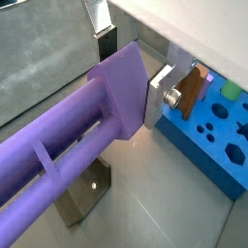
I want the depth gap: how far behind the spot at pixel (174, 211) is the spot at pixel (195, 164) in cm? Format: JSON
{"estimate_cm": 5.3}
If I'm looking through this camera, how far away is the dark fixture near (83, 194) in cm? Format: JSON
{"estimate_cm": 32.3}
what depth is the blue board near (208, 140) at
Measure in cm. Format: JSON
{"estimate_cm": 34.8}
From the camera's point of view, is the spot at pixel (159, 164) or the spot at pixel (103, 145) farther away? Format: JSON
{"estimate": "spot at pixel (159, 164)"}
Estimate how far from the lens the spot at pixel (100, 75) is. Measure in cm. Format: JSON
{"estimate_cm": 12.3}
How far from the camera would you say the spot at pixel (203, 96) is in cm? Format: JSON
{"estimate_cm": 40.2}
